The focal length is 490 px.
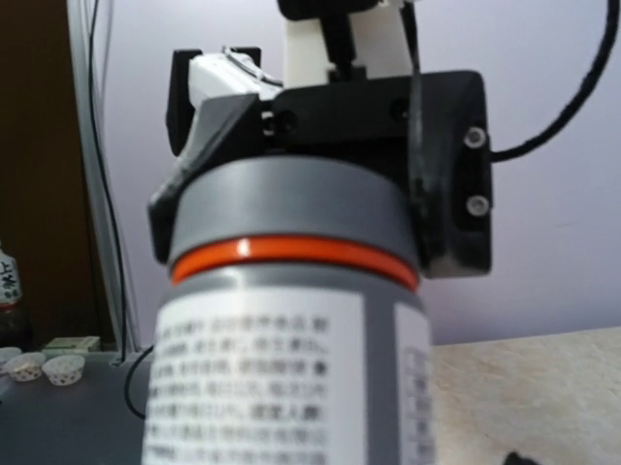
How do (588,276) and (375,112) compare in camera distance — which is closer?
(375,112)

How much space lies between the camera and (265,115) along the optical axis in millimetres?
165

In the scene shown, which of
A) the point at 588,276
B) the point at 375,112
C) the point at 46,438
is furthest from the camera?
the point at 588,276

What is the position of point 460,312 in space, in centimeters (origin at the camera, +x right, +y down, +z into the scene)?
(26.9, 13.8, 83.3)

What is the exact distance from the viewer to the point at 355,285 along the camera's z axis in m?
0.070

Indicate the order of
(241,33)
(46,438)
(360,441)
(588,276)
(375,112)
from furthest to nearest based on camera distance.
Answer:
(588,276), (241,33), (46,438), (375,112), (360,441)

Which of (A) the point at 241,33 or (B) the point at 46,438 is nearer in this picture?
(B) the point at 46,438

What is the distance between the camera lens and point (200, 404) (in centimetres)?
6.5

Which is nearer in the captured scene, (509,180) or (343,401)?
(343,401)

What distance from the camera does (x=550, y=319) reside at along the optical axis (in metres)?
0.829

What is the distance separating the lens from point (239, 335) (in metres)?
0.067

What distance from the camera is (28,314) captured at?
875 mm

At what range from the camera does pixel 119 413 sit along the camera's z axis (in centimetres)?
65.1

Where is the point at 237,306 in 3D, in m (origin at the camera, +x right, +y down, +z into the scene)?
(-0.010, 0.010, 0.069)

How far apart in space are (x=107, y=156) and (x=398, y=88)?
0.747 metres

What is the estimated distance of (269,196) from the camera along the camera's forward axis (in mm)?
78

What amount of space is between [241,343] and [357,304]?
0.017 metres

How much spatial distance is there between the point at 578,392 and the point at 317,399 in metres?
0.674

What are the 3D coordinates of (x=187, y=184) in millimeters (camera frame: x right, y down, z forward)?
(-26, -10, 106)

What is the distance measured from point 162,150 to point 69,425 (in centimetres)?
45.0

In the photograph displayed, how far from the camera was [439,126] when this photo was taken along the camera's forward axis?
0.375ft

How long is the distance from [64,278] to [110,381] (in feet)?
0.755

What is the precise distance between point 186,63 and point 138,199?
40.2 centimetres
